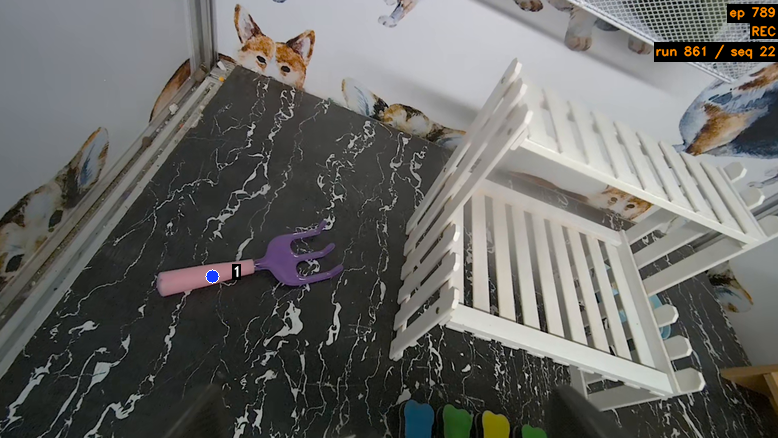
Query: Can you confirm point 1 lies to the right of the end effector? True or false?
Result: false
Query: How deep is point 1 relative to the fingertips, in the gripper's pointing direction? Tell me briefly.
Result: Estimated 26.5 cm.
